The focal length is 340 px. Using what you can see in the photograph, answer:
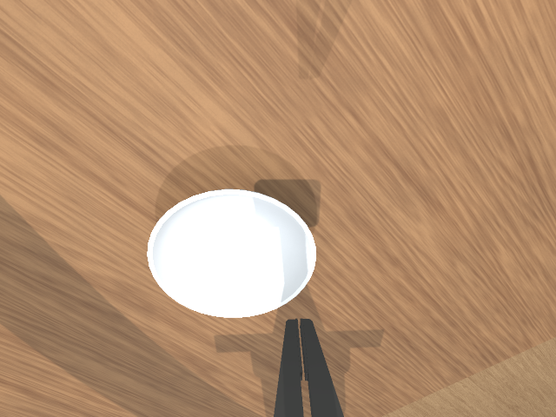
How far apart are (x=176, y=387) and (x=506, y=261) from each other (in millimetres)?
303

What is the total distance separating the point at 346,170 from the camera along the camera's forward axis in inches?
8.07

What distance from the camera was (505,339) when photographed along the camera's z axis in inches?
12.18

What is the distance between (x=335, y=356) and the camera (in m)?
0.307

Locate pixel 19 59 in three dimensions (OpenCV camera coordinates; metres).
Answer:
(-0.125, -0.072, 0.160)

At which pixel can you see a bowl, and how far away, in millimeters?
[231, 253], 228 millimeters

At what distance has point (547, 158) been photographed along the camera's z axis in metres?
0.210

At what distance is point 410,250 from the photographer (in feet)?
0.799

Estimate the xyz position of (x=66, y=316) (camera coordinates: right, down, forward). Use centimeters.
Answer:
(-16.3, 8.3, 25.6)

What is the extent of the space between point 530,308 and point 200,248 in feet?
0.911

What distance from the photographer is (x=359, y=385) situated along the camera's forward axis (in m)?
0.335

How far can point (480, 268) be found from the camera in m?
0.258

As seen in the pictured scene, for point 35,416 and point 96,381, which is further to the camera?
point 35,416

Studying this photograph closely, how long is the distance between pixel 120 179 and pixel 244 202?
0.074 m

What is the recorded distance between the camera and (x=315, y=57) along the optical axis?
169mm

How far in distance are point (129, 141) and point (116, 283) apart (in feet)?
0.370
